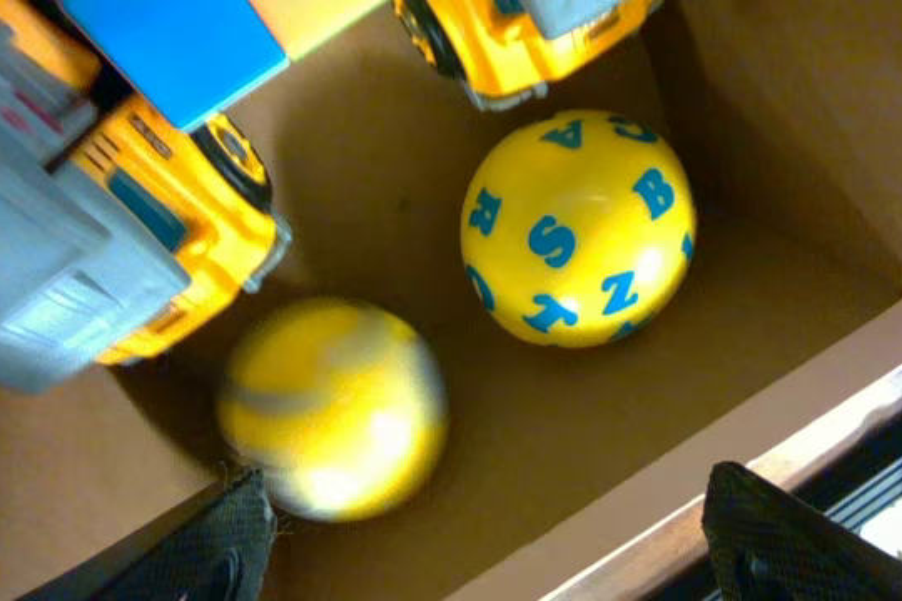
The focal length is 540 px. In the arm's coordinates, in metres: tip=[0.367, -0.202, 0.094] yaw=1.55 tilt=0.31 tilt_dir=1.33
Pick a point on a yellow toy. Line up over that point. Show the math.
Yellow toy: pixel (578, 214)
Spot straight below the gripper: (398, 257)
Error right in the picture: about 0.035 m
Error up in the picture: about 0.032 m
Picture right, in the arm's axes = (cos(yaw), sin(yaw)) = (cos(1.55), sin(1.55)) = (0.021, 1.000)
Picture up, in the arm's axes = (-sin(yaw), cos(yaw)) = (-1.000, 0.021)
Move = error right * picture right + error up * picture up = 0.035 * (0.021, 1.000) + 0.032 * (-1.000, 0.021) = (-0.031, 0.036) m
New position = tip + move = (0.367, -0.202) + (-0.031, 0.036) = (0.336, -0.166) m
Distance to move = sqrt((-0.031)^2 + 0.036^2) = 0.048 m
Lined up before moving (within 0.02 m)? 0.048 >= 0.02, so no
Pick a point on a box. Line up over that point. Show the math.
Box: pixel (812, 99)
Spot straight below the gripper: (398, 257)
Error right in the picture: about 0.088 m
Error up in the picture: about 0.057 m
Picture right, in the arm's axes = (cos(yaw), sin(yaw)) = (cos(1.55), sin(1.55)) = (0.021, 1.000)
Picture up, in the arm's axes = (-sin(yaw), cos(yaw)) = (-1.000, 0.021)
Move = error right * picture right + error up * picture up = 0.088 * (0.021, 1.000) + 0.057 * (-1.000, 0.021) = (-0.055, 0.089) m
New position = tip + move = (0.367, -0.202) + (-0.055, 0.089) = (0.312, -0.113) m
Distance to move = sqrt((-0.055)^2 + 0.089^2) = 0.105 m
Lined up before moving (within 0.02 m)? 0.105 >= 0.02, so no
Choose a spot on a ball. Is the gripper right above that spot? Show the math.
Ball: pixel (333, 406)
Spot straight below the gripper: (398, 257)
Error right in the picture: about -0.026 m
Error up in the picture: about -0.013 m
Picture right, in the arm's axes = (cos(yaw), sin(yaw)) = (cos(1.55), sin(1.55)) = (0.021, 1.000)
Picture up, in the arm's axes = (-sin(yaw), cos(yaw)) = (-1.000, 0.021)
Move = error right * picture right + error up * picture up = -0.026 * (0.021, 1.000) + (-0.013) * (-1.000, 0.021) = (0.012, -0.026) m
New position = tip + move = (0.367, -0.202) + (0.012, -0.026) = (0.379, -0.228) m
Distance to move = sqrt(0.012^2 + (-0.026)^2) = 0.029 m
Lined up (within 0.02 m)? 0.029 >= 0.02, so no
